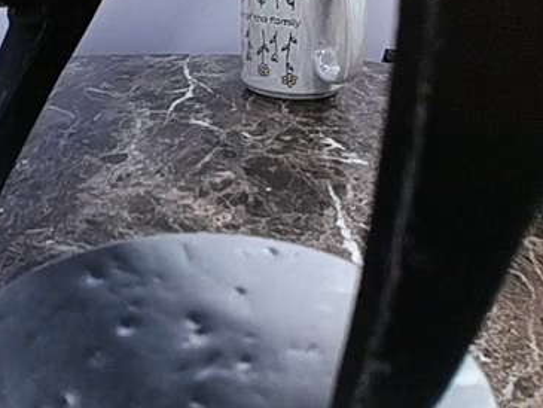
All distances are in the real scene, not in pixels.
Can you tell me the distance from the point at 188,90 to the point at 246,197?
194 millimetres

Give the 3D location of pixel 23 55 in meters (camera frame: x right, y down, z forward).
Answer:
(-0.054, -0.034, 0.101)

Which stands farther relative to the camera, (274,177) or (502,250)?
(274,177)

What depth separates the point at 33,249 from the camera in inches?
7.98

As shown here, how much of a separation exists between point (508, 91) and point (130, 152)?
0.947 ft

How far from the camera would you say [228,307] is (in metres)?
0.078

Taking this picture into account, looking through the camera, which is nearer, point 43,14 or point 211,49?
point 43,14

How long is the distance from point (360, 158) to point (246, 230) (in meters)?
0.109

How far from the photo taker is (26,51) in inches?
3.99

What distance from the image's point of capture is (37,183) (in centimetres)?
25.7

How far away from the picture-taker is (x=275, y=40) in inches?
14.76

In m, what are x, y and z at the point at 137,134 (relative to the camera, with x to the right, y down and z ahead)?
(-0.087, -0.045, 0.323)

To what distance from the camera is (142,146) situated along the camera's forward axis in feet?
0.999

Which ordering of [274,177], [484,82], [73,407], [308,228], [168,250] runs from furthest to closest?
[274,177] > [308,228] > [168,250] > [73,407] > [484,82]

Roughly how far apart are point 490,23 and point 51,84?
10.2cm

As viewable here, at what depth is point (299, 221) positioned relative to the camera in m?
0.237

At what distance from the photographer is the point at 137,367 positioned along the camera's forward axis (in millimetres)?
66

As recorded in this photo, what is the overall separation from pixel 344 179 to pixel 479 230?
0.250 meters

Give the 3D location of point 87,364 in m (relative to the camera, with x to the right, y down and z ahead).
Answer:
(-0.025, 0.022, 0.065)

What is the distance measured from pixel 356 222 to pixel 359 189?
0.116 ft

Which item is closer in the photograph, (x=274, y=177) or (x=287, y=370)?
(x=287, y=370)

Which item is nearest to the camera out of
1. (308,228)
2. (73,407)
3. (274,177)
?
(73,407)

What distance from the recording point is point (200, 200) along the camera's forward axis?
250 mm
